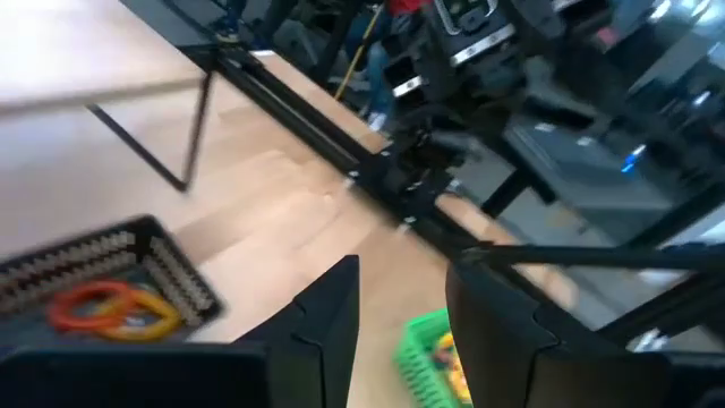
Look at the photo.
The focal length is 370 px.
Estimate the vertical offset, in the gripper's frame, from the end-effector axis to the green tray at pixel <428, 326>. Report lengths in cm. down: 20 cm
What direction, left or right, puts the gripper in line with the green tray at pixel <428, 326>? right
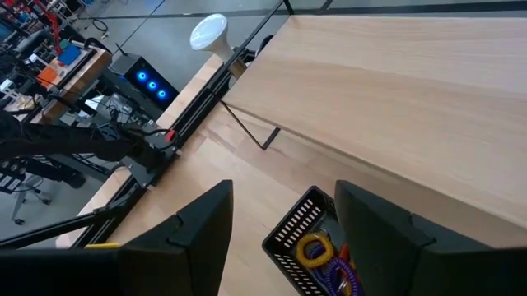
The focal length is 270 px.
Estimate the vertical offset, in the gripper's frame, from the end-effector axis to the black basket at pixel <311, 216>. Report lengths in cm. down: 18 cm
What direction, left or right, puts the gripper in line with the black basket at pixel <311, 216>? right
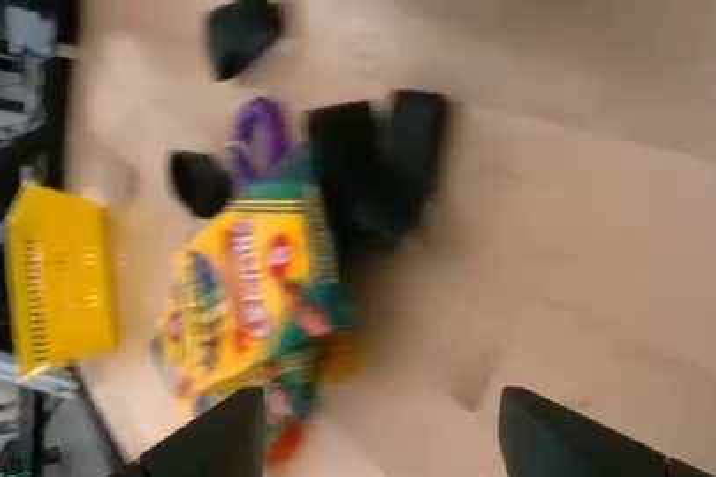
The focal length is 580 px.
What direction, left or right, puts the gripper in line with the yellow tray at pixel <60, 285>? left
